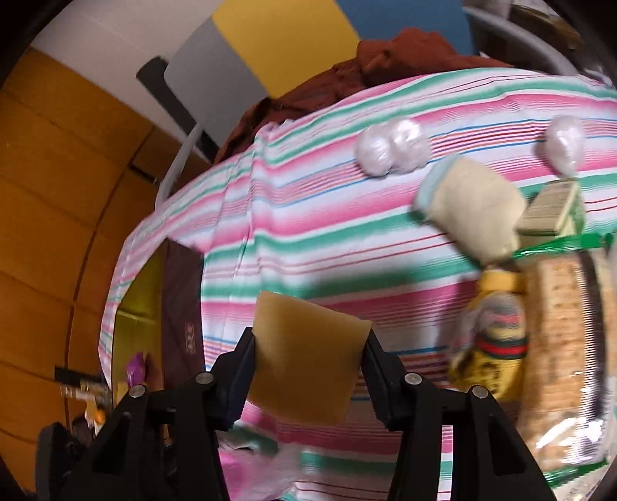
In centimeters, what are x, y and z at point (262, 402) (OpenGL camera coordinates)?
(-2.3, -6.7, -10.6)

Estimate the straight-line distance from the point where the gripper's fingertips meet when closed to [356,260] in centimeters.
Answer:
7.6

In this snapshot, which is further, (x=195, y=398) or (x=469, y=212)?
(x=469, y=212)

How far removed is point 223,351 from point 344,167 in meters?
0.22

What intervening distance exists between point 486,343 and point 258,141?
34.3 cm

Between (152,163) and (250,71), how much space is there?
86.9cm

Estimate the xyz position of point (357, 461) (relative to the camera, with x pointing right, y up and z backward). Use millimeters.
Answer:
(34, -130, -119)

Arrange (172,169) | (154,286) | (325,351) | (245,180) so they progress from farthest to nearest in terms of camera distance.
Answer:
(172,169), (154,286), (245,180), (325,351)

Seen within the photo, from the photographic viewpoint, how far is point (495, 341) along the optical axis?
0.07 metres

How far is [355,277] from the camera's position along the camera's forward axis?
0.577ft

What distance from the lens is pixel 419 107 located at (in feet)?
0.63

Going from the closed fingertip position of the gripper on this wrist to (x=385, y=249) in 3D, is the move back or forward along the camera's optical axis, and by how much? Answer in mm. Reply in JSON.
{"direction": "forward", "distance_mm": 41}

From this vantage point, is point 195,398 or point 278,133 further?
point 278,133

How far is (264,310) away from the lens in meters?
0.11

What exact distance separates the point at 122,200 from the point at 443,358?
1393 millimetres

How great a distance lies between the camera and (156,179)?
43.56 inches

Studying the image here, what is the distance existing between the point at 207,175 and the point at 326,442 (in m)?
0.46

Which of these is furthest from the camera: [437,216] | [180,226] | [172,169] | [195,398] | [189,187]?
[172,169]

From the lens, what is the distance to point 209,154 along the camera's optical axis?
3.478 feet

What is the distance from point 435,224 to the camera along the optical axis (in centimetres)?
15.4

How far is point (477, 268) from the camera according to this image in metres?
0.13

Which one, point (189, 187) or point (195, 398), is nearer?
point (195, 398)

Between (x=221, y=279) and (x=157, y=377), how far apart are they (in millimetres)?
203

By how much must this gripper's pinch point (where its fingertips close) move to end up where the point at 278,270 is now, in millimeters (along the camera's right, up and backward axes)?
(-26, 36, -73)

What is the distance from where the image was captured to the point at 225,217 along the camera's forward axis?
29.5 centimetres

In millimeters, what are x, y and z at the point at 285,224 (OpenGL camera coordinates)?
(-22, 45, -233)

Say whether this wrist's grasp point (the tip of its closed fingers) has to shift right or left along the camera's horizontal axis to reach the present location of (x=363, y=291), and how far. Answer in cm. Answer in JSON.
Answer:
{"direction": "right", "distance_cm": 3.9}
